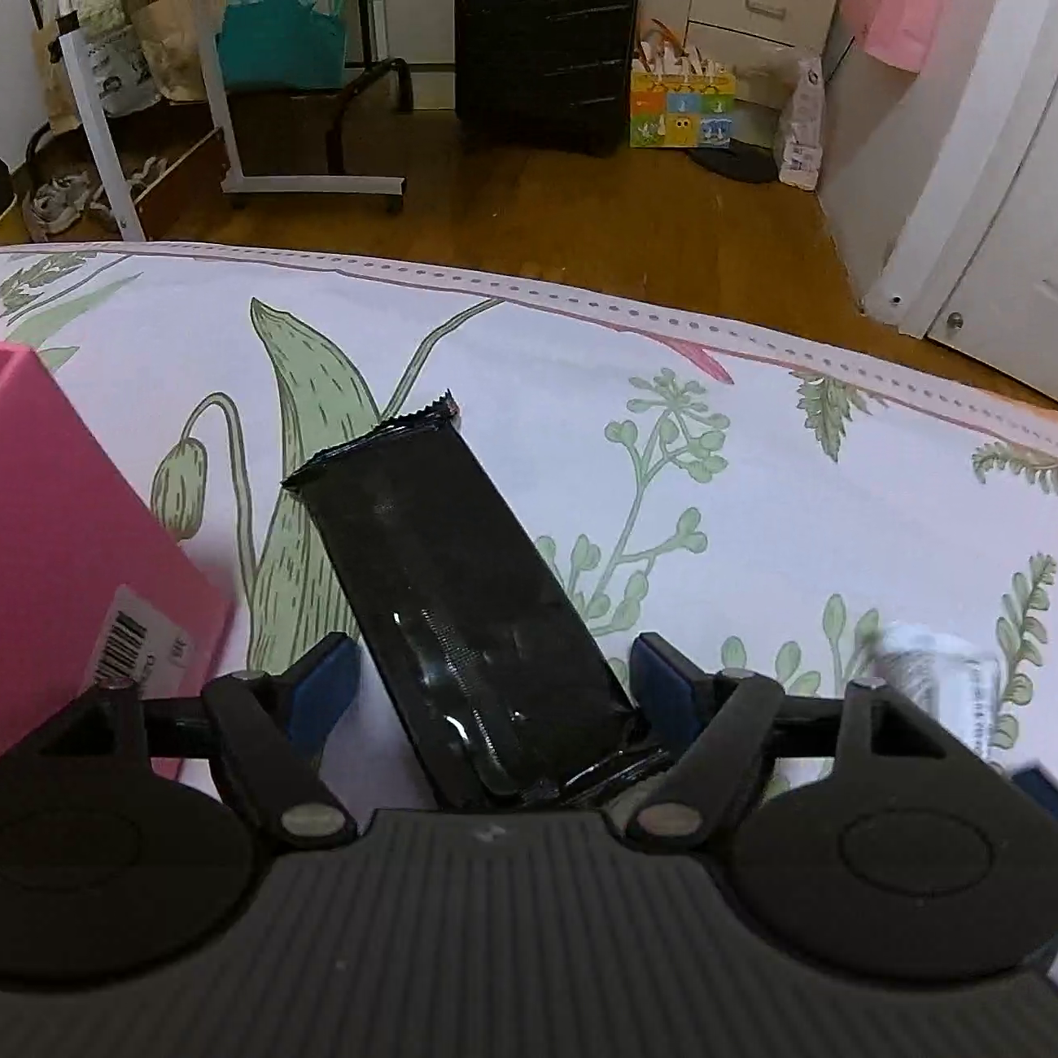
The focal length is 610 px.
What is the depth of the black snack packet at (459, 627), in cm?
15.8
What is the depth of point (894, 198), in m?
0.799
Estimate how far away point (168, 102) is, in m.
1.027
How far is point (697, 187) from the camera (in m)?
1.138
